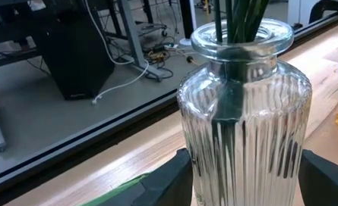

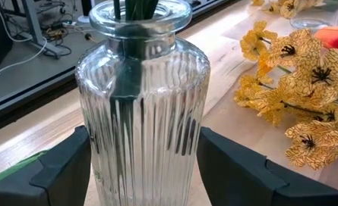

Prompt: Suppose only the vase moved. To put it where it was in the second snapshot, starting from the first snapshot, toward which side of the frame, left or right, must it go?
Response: left

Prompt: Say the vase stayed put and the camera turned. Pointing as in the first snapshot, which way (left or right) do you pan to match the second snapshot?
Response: right

